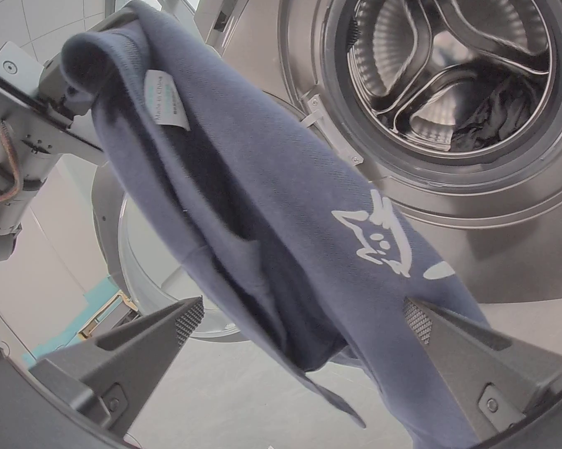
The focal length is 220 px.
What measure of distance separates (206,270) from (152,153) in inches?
2.56

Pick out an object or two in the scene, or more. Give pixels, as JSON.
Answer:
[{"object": "hanging cloth", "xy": [272, 206]}]

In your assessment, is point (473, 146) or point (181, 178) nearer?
point (181, 178)

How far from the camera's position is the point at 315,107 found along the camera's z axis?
0.302 metres

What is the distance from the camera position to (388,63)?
1.292ft

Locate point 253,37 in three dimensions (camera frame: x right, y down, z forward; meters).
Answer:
(-0.050, -0.295, 0.264)

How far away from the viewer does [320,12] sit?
0.189 meters

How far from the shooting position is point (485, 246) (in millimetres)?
254

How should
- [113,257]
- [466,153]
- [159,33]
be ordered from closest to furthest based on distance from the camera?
[159,33]
[466,153]
[113,257]

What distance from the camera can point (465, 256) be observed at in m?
0.292

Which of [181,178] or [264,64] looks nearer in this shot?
[181,178]

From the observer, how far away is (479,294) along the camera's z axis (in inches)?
12.62

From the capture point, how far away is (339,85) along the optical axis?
25.2 cm

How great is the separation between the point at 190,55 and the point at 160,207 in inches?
2.89

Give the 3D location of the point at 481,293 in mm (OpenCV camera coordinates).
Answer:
(386, 154, 317)

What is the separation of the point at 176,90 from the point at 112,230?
13.36 inches

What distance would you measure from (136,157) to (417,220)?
1.203 feet

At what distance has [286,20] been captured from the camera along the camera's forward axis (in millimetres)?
219
